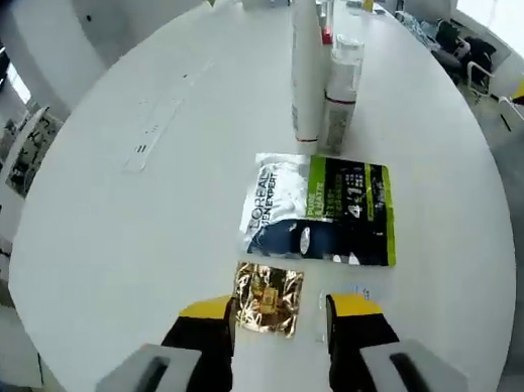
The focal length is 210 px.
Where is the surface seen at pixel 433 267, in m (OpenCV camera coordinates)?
(0.175, 0.074, 0.158)

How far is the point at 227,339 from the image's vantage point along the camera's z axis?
0.072 metres

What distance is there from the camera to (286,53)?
0.364 meters

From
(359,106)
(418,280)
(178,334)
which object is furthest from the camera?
(359,106)

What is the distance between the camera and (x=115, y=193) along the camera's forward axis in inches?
10.35

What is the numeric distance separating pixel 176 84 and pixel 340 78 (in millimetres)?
352

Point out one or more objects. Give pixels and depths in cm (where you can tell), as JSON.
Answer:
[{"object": "red band", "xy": [342, 102]}, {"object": "tall white tube", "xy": [305, 57], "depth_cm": 13.2}, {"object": "round white table", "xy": [127, 239], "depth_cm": 22.6}, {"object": "gold sachet", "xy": [270, 298], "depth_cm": 17.6}]

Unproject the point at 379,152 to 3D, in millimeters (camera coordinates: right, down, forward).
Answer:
(141, -54, 228)

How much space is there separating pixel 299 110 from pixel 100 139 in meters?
0.408

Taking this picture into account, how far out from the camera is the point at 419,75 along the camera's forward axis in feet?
0.988

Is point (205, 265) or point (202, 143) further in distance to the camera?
point (202, 143)

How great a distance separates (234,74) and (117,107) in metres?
0.293

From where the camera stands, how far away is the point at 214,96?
32.1 centimetres

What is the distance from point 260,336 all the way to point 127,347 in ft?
0.537

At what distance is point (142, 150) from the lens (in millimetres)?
292

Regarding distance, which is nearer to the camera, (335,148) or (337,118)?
(337,118)

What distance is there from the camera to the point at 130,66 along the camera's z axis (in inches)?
20.49

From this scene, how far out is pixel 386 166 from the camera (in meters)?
0.216
